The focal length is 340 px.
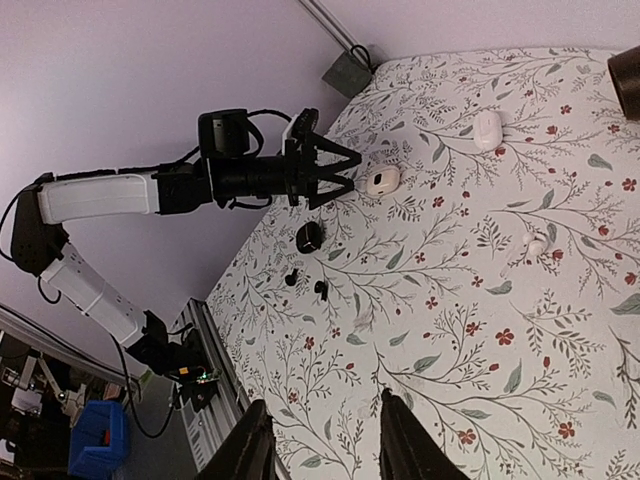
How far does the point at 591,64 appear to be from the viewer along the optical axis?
32.2 centimetres

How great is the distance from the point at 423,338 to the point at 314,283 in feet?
0.675

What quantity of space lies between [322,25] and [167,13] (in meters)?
0.364

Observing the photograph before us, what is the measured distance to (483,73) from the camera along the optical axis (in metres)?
0.473

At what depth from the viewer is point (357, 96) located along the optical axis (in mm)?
733

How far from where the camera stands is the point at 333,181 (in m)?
0.522

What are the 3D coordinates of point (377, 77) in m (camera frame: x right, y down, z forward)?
(0.129, -0.370, 0.722)

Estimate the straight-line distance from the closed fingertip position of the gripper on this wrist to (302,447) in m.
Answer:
0.326

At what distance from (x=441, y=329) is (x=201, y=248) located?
0.597 meters

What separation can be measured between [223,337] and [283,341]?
0.174m

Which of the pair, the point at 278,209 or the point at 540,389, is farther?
the point at 278,209

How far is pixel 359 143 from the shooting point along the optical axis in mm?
621

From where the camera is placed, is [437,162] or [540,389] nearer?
[540,389]

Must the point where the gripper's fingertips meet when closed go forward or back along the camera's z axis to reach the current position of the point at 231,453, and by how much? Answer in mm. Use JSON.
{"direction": "back", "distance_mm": 30}

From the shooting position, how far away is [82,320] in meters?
0.656

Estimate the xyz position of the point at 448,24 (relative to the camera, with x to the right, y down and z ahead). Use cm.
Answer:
(23.1, -39.0, 51.0)

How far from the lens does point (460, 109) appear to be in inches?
18.50

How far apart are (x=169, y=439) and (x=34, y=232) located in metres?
0.456

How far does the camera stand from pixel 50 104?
50.2 cm

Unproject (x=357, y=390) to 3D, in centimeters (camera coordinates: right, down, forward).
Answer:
(4.0, 16.8, 35.1)

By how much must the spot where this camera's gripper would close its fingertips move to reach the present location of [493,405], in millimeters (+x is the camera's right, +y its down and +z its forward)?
(147, 92, 152)

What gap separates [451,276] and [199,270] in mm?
609

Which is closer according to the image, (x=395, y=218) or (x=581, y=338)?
(x=581, y=338)

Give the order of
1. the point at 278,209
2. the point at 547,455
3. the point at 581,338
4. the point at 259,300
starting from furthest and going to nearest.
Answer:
the point at 278,209
the point at 259,300
the point at 581,338
the point at 547,455

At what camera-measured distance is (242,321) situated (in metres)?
0.579

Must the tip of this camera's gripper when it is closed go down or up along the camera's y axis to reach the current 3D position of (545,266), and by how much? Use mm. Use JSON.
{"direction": "up", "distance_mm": 26}

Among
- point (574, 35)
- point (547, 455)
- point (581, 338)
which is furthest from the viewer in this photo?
point (574, 35)
